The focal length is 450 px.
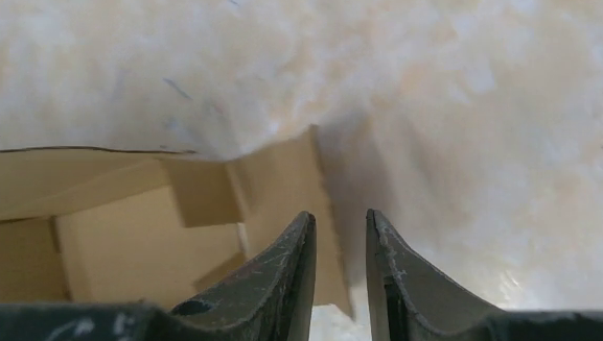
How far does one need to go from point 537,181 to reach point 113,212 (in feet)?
0.91

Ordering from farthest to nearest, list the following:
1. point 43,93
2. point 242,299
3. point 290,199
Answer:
point 43,93
point 290,199
point 242,299

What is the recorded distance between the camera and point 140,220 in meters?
0.32

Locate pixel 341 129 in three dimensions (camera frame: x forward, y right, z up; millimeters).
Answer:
(239, 22, 22)

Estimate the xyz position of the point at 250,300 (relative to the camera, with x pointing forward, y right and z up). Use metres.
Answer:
(0.079, -0.008, -0.022)

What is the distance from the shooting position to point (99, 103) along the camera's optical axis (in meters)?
0.33

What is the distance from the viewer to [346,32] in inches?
9.19

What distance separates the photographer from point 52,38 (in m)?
0.36

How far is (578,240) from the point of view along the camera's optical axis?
18.3 cm

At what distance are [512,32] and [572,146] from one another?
0.187 feet

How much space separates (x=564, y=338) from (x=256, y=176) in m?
0.24

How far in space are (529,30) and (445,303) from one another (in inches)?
6.37

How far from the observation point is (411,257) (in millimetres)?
101

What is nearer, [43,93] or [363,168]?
[363,168]

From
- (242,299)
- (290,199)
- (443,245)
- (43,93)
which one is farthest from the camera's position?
(43,93)

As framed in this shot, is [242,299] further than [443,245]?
No

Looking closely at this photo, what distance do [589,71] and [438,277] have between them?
0.14 m

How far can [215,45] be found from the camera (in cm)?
27.8

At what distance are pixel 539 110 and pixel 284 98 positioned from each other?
0.437 feet

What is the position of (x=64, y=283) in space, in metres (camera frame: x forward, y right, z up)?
(0.363, -0.177, -0.085)

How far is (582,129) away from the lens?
0.590ft

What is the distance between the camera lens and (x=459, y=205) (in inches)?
8.23

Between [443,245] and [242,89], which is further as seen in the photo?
[242,89]
